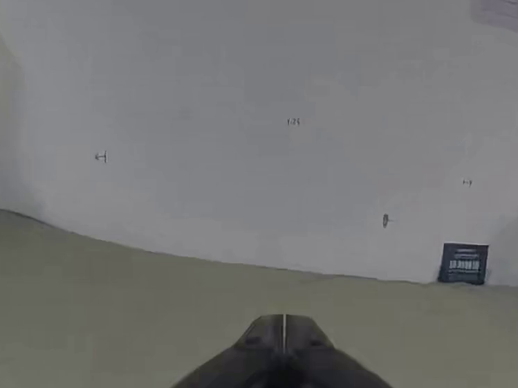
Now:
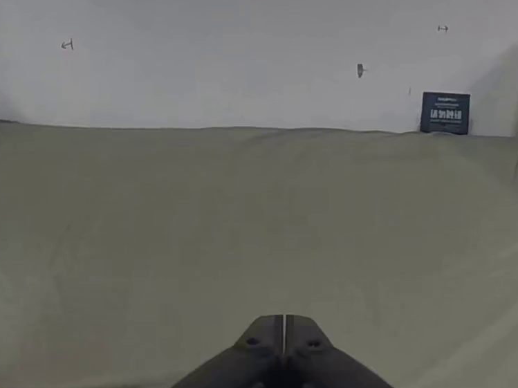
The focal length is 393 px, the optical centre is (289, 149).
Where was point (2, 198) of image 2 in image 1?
[29, 313]
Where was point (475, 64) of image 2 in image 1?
[495, 216]
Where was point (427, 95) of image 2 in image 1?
[447, 246]
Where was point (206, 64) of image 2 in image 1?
[237, 200]
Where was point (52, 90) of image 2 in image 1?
[80, 198]
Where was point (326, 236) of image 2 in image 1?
out of view
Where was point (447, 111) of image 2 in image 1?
[465, 261]
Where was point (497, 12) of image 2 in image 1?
out of view
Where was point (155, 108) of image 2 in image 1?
[181, 235]
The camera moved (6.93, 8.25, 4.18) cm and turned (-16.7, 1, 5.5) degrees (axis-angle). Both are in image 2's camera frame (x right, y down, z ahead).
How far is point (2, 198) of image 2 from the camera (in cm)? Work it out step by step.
In image 1: (29, 313)
Lens distortion: too large to triangulate
Estimated depth ≈ 64.0 cm
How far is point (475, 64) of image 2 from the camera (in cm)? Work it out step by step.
In image 1: (495, 216)
Lens distortion: too large to triangulate
Estimated depth ≈ 121.8 cm
